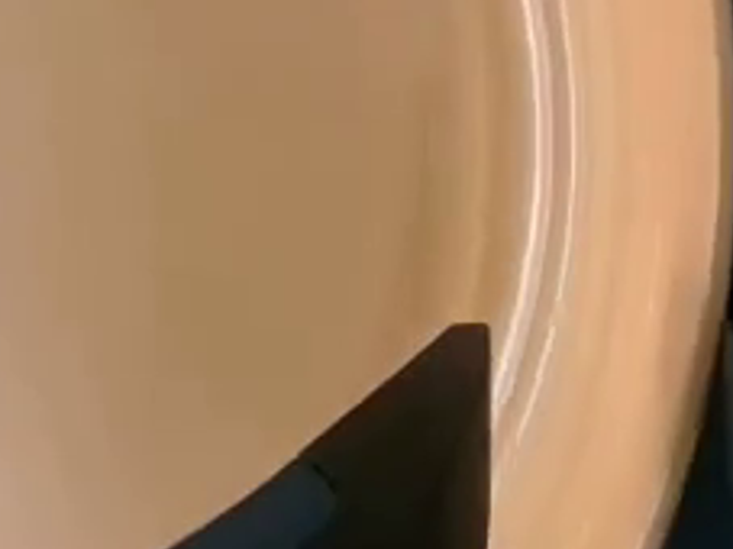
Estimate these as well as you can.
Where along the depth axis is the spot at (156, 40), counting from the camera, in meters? 0.154 m
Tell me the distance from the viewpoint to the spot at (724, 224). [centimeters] 10.9 cm
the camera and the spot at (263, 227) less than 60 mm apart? no
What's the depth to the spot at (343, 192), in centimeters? 14.8 cm
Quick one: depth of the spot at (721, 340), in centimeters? 11.0 cm
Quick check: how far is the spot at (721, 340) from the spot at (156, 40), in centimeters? 9.1 cm
